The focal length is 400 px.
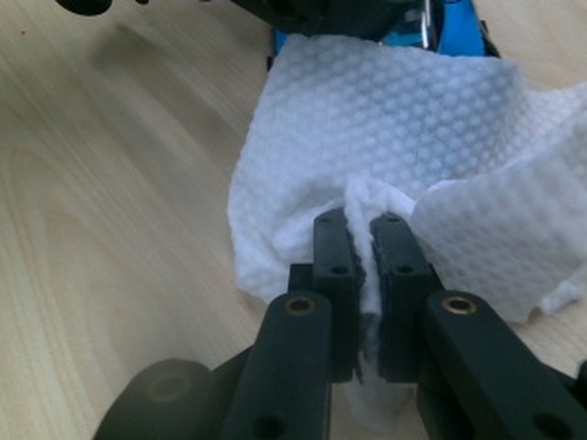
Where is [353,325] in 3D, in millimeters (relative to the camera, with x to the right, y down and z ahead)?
(11, 20, 74)

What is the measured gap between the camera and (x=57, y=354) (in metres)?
0.128

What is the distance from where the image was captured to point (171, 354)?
0.387 ft

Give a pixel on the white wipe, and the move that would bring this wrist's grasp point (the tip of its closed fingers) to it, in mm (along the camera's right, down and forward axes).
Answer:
(446,145), offset (21, -27, -16)

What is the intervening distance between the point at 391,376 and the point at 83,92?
17.4 cm

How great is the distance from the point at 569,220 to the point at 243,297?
8.5cm

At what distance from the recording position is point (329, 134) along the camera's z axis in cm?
10.0

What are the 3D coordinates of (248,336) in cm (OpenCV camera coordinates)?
(-1.2, 3.3, 11.3)

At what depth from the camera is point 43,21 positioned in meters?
0.212

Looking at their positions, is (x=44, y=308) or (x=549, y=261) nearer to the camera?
(x=549, y=261)

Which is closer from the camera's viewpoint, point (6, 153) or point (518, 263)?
point (518, 263)

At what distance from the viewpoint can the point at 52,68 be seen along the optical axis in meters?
0.192

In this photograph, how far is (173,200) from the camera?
0.466ft

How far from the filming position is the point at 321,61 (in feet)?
0.323

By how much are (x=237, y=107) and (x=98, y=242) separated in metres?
0.070

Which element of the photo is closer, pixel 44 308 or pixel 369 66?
pixel 369 66

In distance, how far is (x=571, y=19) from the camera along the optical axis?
133mm

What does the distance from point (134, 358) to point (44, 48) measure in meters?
0.165
